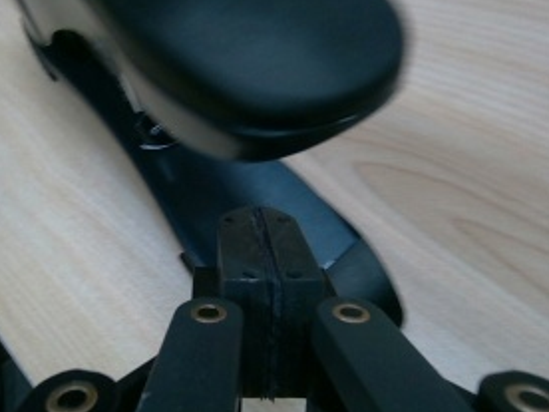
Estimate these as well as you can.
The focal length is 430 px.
camera to the spot at (267, 106) distance pls
Roughly is fine. Say it as you would aloud.
=> eight centimetres
dist the spot at (472, 154) to the spot at (267, 106)? Roughly is fine. Say it as you would aloud.
=> eleven centimetres
In three-dimensional space, how far apart are the spot at (74, 130) and the stapler at pixel (245, 36)? Roughly is fine. Say it as you would aloud.
=> fourteen centimetres
Looking at this photo, what's the depth of the stapler at pixel (245, 36)? Roughly is fine. Say it as you would aloud.
=> nine centimetres
